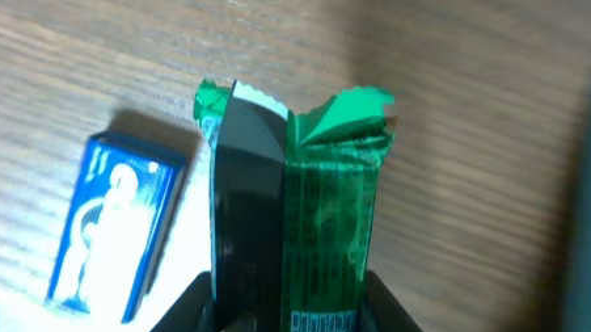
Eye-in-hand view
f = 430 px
From the camera's view, to reach the blue packet near <131, 169>, which way must the green packet near <298, 162> travel horizontally?

left

Does moving the blue packet near <131, 169> to where the green packet near <298, 162> is mean moving it farther from the camera or closer to the camera?

closer

Is the 2 cm finger gap too small to fit the blue packet near <131, 169>?

yes

